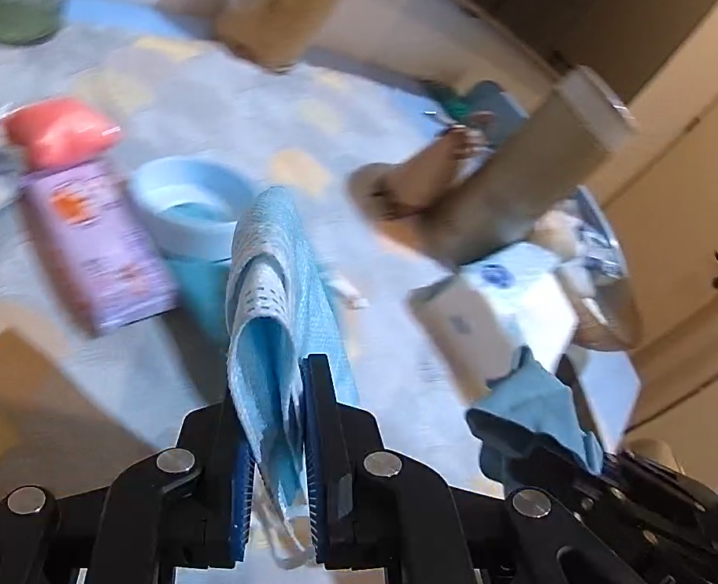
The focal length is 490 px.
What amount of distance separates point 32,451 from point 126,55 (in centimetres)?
28.3

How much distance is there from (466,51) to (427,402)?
2.089ft

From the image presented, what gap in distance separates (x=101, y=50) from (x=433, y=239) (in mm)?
308

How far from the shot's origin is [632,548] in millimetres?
141

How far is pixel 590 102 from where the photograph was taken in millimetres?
308

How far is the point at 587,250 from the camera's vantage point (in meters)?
0.54

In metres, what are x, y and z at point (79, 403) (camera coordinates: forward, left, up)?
(0.167, 0.109, -0.048)

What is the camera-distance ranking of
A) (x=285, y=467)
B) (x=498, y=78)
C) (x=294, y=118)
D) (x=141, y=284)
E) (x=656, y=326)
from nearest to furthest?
(x=285, y=467)
(x=141, y=284)
(x=294, y=118)
(x=498, y=78)
(x=656, y=326)

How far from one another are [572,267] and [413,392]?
0.26 metres

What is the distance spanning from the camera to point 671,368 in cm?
225.0

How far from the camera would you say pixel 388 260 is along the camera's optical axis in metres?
0.36

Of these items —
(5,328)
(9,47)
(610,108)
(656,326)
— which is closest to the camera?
(5,328)

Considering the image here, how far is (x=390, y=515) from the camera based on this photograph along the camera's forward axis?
7.8 cm

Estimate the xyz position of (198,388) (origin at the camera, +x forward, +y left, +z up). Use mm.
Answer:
(209, 72, -45)

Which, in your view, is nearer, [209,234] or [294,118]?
[209,234]

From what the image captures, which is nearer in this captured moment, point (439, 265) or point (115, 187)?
point (115, 187)

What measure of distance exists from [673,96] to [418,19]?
1.71 meters

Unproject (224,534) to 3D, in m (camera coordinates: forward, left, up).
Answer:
(0.069, 0.020, -0.040)

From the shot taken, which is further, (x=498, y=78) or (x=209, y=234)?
(x=498, y=78)

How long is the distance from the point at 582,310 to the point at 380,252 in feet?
0.72

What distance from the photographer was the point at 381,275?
344 mm

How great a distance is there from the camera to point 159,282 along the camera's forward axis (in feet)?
0.66

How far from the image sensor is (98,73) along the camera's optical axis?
0.27 meters
